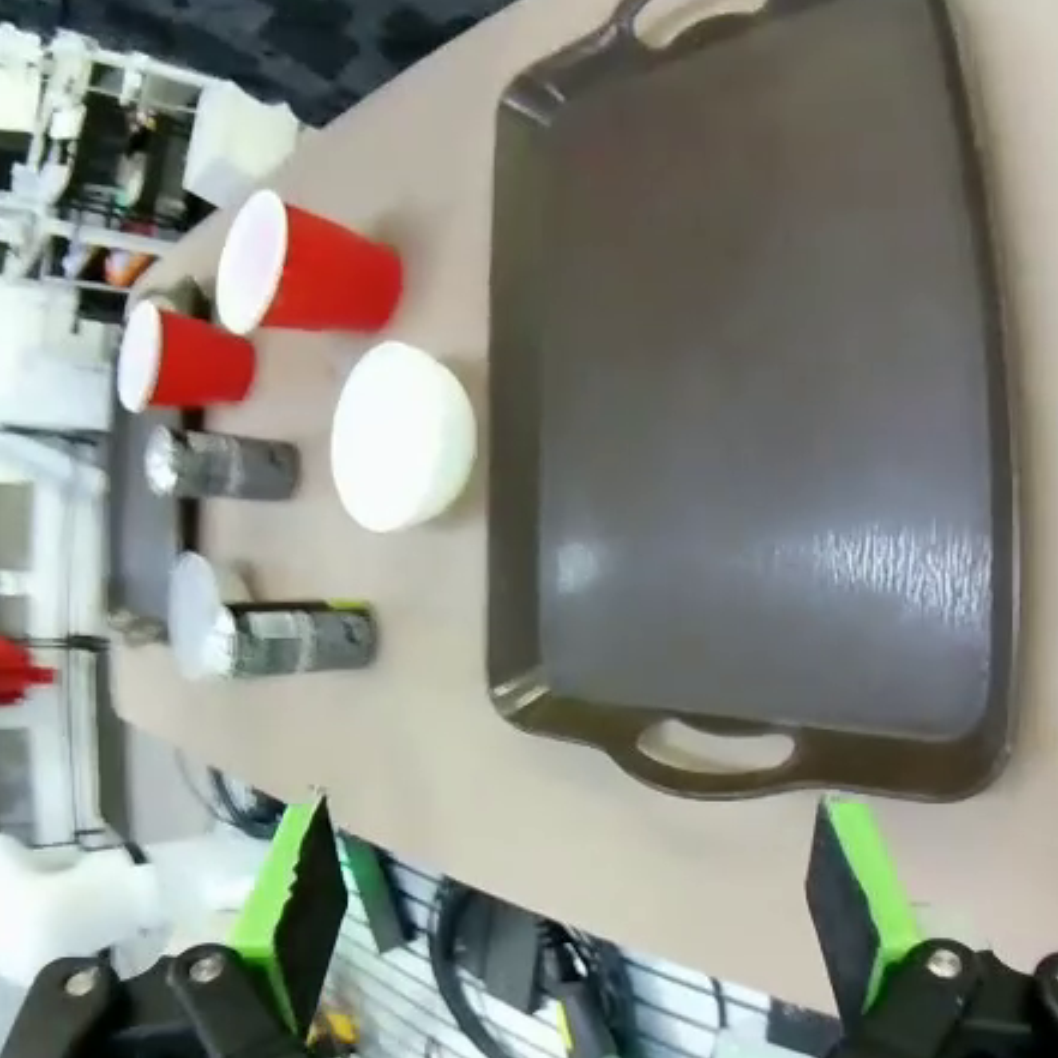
Tell me if the can at (193, 464) would slide into a 60mm opening without touching the sides. True or false?
Answer: True
Tell me the distance from the camera to the white bowl at (404, 423). I need it in mm. Just the number.
Answer: 507
